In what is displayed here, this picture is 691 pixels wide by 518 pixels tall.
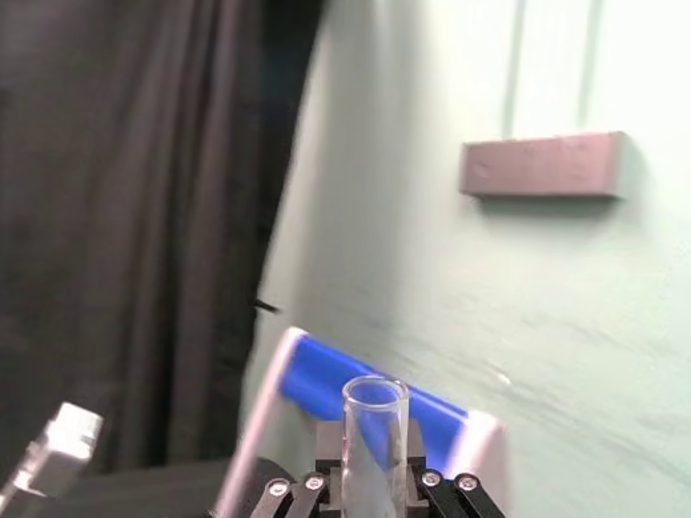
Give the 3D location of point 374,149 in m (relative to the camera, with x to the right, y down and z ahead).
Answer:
(0.063, -0.237, 1.137)

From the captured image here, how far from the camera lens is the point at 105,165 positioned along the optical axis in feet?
3.641

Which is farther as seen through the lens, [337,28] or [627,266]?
[337,28]

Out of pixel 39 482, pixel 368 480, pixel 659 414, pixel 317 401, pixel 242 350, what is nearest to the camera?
pixel 368 480

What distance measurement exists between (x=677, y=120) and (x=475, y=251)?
348mm

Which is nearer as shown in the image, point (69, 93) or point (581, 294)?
point (581, 294)

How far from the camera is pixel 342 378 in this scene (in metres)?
0.532

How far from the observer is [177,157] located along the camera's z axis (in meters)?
1.032

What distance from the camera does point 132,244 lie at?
108.9 cm

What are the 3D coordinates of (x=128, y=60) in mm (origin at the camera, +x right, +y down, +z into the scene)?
(-468, -428, 1111)

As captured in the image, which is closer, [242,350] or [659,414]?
[659,414]

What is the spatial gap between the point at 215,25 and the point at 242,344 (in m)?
0.619

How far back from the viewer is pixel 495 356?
846 millimetres

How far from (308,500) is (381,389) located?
0.036m

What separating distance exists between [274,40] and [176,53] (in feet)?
0.758

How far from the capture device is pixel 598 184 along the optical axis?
68.5cm

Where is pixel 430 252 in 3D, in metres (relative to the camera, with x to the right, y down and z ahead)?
(0.158, -0.012, 0.980)

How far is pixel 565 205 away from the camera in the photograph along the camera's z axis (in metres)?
0.764

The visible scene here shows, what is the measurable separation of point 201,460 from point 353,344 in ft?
1.282

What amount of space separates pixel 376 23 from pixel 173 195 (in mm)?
586

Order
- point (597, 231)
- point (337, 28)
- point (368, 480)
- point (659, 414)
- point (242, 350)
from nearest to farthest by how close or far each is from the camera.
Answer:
point (368, 480) < point (659, 414) < point (597, 231) < point (242, 350) < point (337, 28)

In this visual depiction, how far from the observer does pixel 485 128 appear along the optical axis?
892 millimetres

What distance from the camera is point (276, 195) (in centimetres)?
121.6
